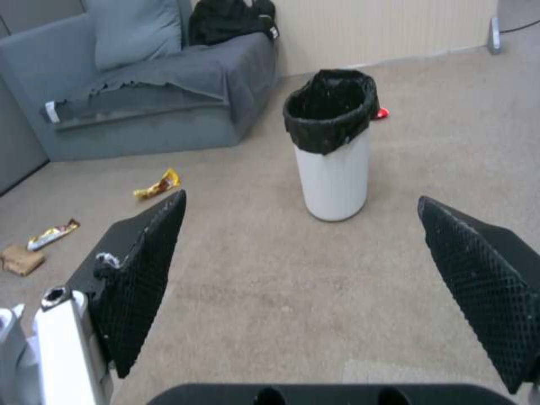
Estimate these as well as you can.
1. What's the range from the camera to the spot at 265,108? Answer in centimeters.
About 158.1 cm.
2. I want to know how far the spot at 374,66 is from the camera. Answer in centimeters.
About 165.5 cm.
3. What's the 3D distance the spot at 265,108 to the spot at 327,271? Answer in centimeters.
About 104.2 cm.
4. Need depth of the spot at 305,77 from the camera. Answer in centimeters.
About 176.1 cm.
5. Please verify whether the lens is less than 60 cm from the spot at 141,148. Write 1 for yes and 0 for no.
0
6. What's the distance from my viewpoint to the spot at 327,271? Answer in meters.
About 0.709 m.
